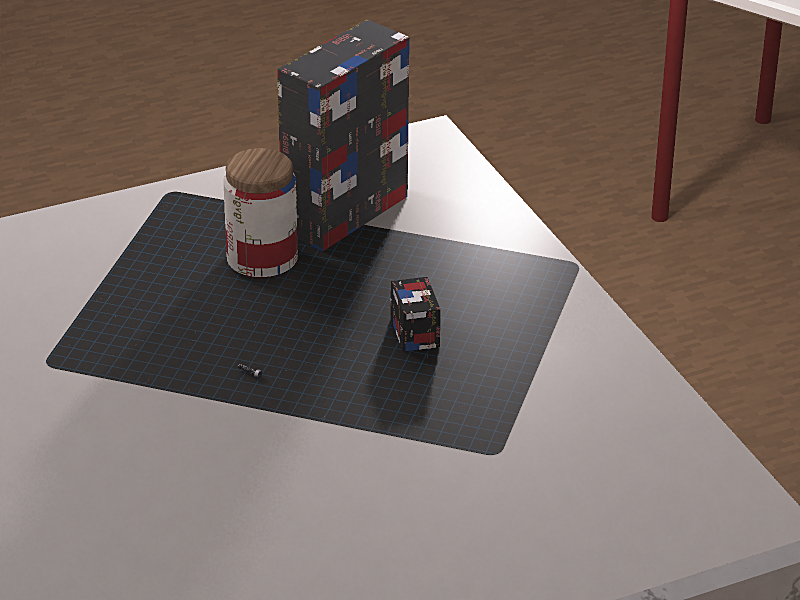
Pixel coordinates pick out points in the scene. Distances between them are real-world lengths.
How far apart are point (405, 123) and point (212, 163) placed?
133.9 centimetres

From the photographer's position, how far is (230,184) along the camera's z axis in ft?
8.081

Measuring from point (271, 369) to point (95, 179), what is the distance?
1.536 m

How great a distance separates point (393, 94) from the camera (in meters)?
2.551

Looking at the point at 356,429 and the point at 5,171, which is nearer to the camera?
the point at 356,429

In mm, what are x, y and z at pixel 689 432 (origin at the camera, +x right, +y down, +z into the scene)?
(295, 135, 2305)

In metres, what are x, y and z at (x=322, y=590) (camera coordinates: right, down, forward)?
(-0.072, 0.271, 2.111)

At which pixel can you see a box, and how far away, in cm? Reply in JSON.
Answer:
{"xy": [346, 130], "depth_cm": 250.7}

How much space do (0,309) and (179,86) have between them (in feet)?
5.510

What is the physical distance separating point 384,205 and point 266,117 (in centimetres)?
142.4

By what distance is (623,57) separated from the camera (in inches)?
165.29

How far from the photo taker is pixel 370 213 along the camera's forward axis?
2.608 metres

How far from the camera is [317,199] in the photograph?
99.45 inches

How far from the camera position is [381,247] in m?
2.571

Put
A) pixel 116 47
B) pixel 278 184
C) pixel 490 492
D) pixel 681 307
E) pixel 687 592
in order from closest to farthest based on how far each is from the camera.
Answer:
pixel 687 592 → pixel 490 492 → pixel 278 184 → pixel 681 307 → pixel 116 47

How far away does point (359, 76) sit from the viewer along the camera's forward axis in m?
2.486

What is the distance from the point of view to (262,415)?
2.322m

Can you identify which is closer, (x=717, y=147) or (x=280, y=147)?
(x=280, y=147)
